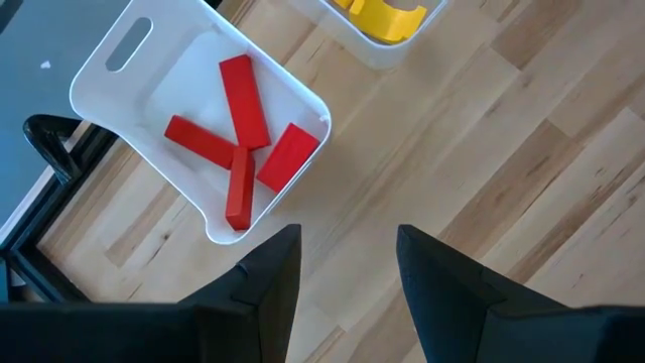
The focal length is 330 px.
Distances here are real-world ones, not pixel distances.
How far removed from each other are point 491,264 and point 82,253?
432mm

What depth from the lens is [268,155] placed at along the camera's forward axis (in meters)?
0.325

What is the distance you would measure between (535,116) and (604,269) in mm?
152

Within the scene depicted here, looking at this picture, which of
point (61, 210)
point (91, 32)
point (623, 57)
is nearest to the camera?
point (623, 57)

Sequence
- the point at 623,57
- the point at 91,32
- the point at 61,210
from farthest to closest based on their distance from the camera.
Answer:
the point at 91,32, the point at 61,210, the point at 623,57

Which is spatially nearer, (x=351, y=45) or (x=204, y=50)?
(x=351, y=45)

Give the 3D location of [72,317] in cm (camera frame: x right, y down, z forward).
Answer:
(-2.7, 1.4, 3.4)

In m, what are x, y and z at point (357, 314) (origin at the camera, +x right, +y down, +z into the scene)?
(0.032, 0.129, 0.324)

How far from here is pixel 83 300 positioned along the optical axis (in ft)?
1.156

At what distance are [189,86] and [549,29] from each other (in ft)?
1.146

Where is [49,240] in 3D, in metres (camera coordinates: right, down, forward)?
(-0.312, 0.063, 0.367)

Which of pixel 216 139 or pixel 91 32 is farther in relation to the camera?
pixel 91 32

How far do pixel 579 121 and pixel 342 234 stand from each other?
241 millimetres

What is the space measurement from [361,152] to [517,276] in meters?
0.187

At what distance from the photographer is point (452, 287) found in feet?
0.232

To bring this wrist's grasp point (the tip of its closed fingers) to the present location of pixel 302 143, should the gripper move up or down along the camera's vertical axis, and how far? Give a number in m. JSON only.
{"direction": "up", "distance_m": 0.056}

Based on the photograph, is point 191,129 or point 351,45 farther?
point 191,129

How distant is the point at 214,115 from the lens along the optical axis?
33.4cm

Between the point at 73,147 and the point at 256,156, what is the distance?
7.78 inches

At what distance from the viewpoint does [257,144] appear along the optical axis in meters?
0.314

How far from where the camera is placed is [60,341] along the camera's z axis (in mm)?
35

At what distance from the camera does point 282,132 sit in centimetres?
32.4

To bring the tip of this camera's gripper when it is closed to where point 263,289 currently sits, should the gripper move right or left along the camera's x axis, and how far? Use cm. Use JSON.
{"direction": "left", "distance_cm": 2.2}

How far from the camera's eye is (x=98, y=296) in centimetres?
35.9

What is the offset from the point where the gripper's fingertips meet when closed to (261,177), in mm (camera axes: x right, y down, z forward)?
(-68, -25, 190)

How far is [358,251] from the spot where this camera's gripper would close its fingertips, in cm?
22.0

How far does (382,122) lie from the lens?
0.316 m
